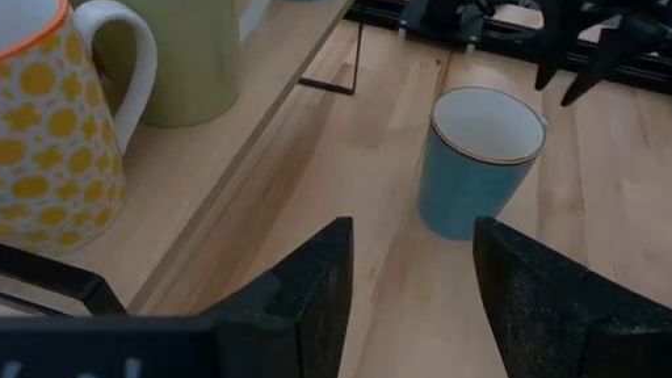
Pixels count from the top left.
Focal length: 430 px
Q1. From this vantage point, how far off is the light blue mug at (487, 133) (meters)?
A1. Its depth is about 0.345 meters.

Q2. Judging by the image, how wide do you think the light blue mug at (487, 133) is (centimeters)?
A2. roughly 8.2 centimeters

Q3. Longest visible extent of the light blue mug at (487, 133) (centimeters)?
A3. 14.3 centimeters.

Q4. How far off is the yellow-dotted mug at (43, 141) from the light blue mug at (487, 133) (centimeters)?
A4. About 28.4 centimeters, straight-line.

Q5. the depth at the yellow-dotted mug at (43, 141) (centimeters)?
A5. I'd estimate 15.8 centimeters.

